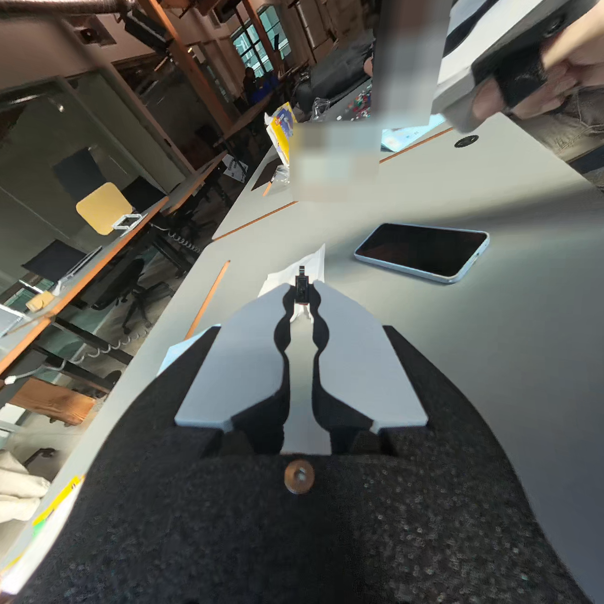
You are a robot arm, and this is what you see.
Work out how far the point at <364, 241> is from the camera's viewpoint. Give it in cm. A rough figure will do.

Approximately 38 centimeters.

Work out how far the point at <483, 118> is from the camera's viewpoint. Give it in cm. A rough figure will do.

Approximately 19 centimeters.

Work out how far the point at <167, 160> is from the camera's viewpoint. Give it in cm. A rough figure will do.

Approximately 498 centimeters.

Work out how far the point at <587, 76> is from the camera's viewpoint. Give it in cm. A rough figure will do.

Approximately 18 centimeters.

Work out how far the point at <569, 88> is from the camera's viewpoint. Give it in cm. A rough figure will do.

Approximately 19 centimeters.

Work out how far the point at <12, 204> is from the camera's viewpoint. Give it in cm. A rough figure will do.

Approximately 291 centimeters.

